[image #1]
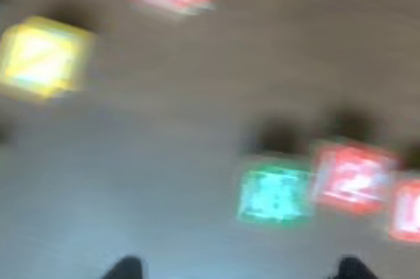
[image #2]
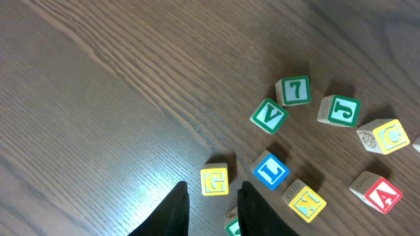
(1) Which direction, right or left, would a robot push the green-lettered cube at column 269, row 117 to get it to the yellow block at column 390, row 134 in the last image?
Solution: right
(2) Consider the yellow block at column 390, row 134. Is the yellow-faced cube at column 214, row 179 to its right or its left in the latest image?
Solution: left
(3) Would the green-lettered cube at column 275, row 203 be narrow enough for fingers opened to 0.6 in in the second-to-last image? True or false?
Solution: False.
